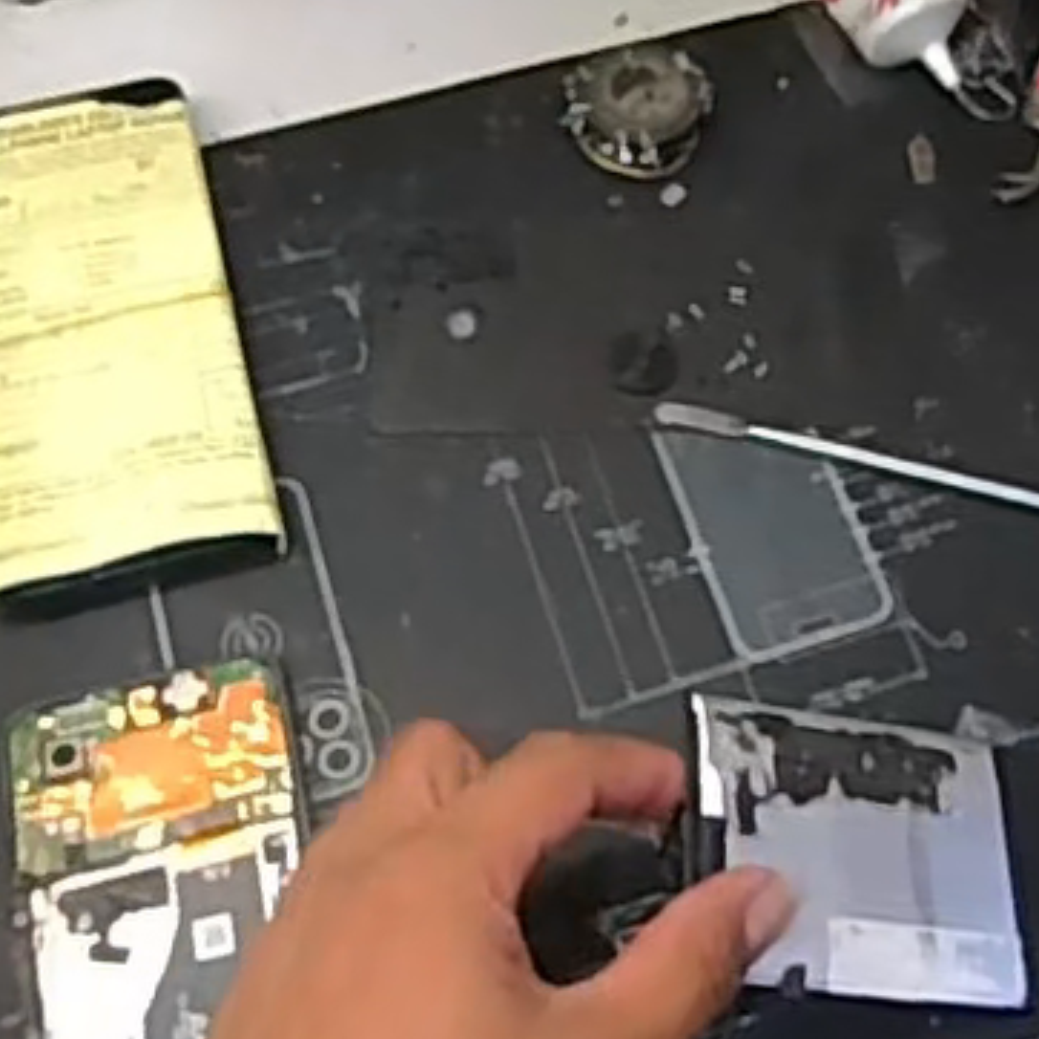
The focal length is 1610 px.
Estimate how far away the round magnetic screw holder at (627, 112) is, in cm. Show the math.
Edges: (561, 110), (713, 110)
True size ≈ 4.9 cm
Size in pixels = 713 - 561 = 152 px
Distance from the camera = focal length × true size / size in pixels = 1610 × 4.9 / 152 = 51.9 cm
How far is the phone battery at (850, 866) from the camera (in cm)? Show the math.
Edges: (694, 856), (1010, 856)
True size ≈ 7.5 cm
Size in pixels = 1010 - 694 = 316 px
Distance from the camera = focal length × true size / size in pixels = 1610 × 7.5 / 316 = 38.2 cm
